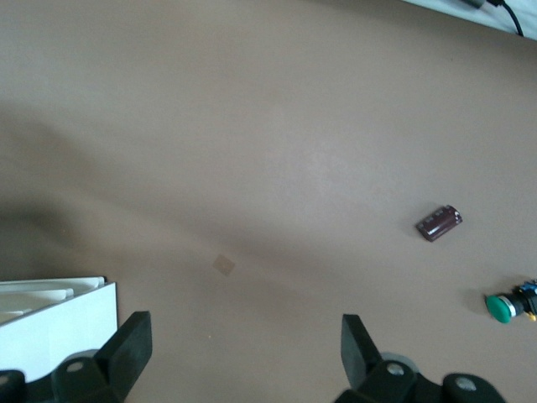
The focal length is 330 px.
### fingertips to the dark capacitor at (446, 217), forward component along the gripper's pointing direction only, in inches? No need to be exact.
About 11 in, forward only.

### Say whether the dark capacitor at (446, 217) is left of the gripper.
No.

